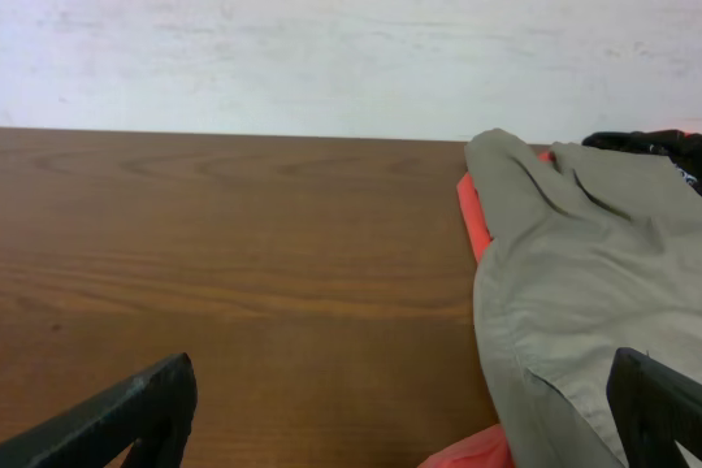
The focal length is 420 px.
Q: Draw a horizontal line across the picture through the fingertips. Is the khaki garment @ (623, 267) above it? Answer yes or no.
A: Yes.
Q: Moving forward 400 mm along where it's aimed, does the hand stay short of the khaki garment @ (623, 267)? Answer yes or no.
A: No.
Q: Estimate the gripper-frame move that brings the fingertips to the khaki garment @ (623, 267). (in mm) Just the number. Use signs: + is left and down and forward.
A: (-178, 92, 221)
